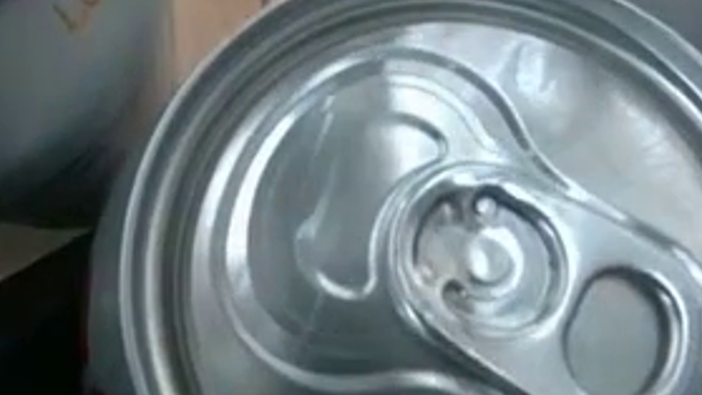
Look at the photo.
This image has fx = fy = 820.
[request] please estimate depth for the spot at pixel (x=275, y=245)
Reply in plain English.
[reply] From the viewpoint of this photo, the spot at pixel (x=275, y=245) is 7.3 cm away.
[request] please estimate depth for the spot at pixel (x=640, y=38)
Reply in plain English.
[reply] From the viewpoint of this photo, the spot at pixel (x=640, y=38) is 8.0 cm away.
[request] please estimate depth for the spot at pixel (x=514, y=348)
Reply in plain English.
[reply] From the viewpoint of this photo, the spot at pixel (x=514, y=348) is 7.0 cm away.
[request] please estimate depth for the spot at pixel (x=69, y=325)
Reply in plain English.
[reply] From the viewpoint of this photo, the spot at pixel (x=69, y=325) is 7.9 cm away.
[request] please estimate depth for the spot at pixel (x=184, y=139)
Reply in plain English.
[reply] From the viewpoint of this photo, the spot at pixel (x=184, y=139) is 7.4 cm away.
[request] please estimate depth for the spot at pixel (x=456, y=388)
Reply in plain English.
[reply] From the viewpoint of this photo, the spot at pixel (x=456, y=388) is 7.0 cm away.
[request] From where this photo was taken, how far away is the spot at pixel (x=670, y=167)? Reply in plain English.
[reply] From the lens, the spot at pixel (x=670, y=167) is about 7.8 cm away.
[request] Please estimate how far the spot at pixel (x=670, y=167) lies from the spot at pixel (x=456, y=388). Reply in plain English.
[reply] Between the spot at pixel (x=670, y=167) and the spot at pixel (x=456, y=388), the distance is 3.0 cm.
